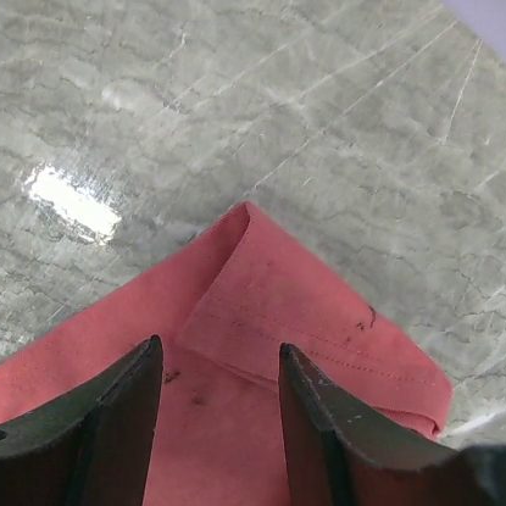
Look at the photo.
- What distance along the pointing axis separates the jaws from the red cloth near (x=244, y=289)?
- Roughly 1 in
